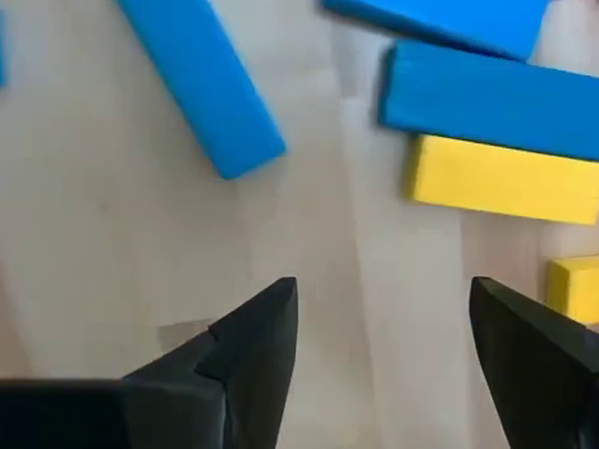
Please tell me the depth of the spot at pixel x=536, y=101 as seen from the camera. 5.5 inches
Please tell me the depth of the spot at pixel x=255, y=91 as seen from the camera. 5.7 inches
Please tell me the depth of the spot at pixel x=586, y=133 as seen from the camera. 5.6 inches
